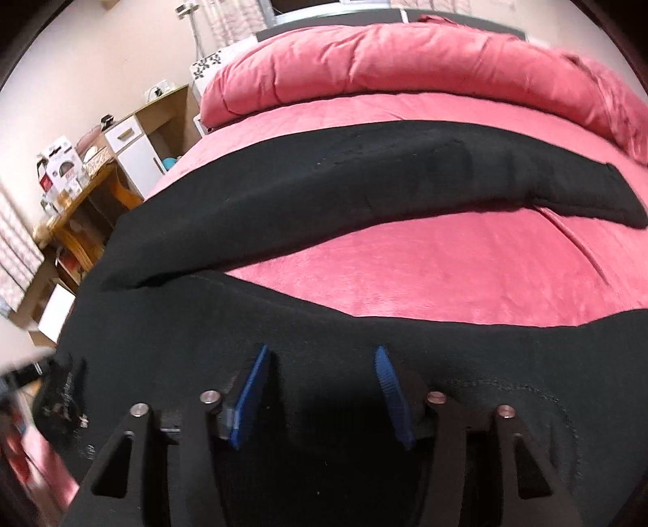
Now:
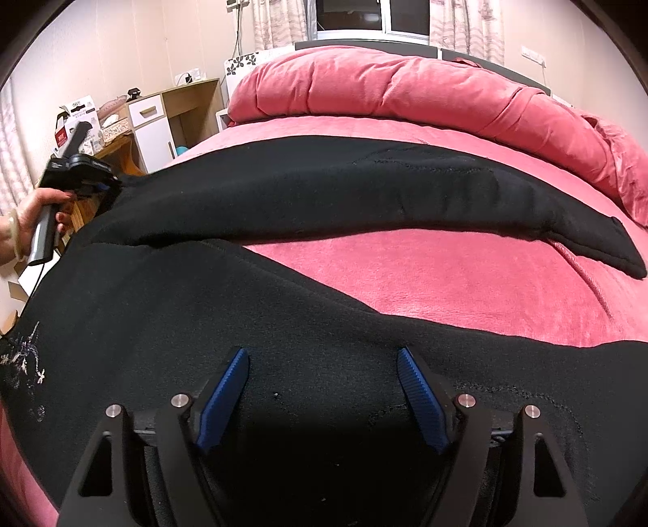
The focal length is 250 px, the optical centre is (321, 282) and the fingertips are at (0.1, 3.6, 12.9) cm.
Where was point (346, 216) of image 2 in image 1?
[316, 225]
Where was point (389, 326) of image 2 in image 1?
[364, 329]
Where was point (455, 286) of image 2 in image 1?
[430, 279]
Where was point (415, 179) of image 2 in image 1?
[377, 174]
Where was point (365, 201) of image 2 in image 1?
[331, 208]
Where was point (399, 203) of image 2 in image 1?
[366, 202]
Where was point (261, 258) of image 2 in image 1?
[243, 283]
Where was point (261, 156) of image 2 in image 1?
[233, 171]
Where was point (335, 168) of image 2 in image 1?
[297, 179]
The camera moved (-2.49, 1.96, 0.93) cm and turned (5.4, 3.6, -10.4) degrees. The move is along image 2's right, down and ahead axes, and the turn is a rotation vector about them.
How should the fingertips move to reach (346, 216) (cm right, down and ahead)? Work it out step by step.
Match in image 1: (316, 225)
Lens distortion: small
Without the rotation = (316, 225) rotated by (-5.4, -3.6, 10.4) degrees = (309, 248)
Shift in x = 309 − 346 = -37 px
Pixels from centre = 309 − 321 = -12 px
Depth = (focal length × move right − pixels from centre × move ahead) ÷ shift = (250 × (-2.49) − (-12) × 0.93) ÷ (-37) = (-622.5 − (-11.16)) ÷ (-37) = -611.34 ÷ (-37) = 16.5 cm
Right of the camera ≈ 1.7 cm
Down from the camera ≈ -4.5 cm
From the fingertips = (right, down, depth) − fingertips = (1.7, -4.5, 16.5) − (0.1, 3.6, 12.9) = (1.6, -8.1, 3.6) cm
Would closing now pinch that exact spot? no
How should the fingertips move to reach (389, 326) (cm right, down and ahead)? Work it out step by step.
Match in image 1: (364, 329)
Lens distortion: small
Without the rotation = (364, 329) rotated by (-5.4, -3.6, 10.4) degrees = (337, 359)
Shift in x = 337 − 389 = -52 px
Pixels from centre = 337 − 321 = 16 px
Depth = (focal length × move right − pixels from centre × move ahead) ÷ shift = (250 × (-2.49) − 16 × 0.93) ÷ (-52) = (-622.5 − 14.88) ÷ (-52) = -637.38 ÷ (-52) = 12.3 cm
Right of the camera = (x − centre x) × depth ÷ focal length = (389 − 321) × 12.3 ÷ 250 = 3.3 cm
Down from the camera = (y − centre y) × depth ÷ focal length = (326 − 282) × 12.3 ÷ 250 = 2.2 cm
From the fingertips = (right, down, depth) − fingertips = (3.3, 2.2, 12.3) − (0.1, 3.6, 12.9) = (3.2, -1.4, -0.6) cm
Would closing now pinch that exact spot? maybe
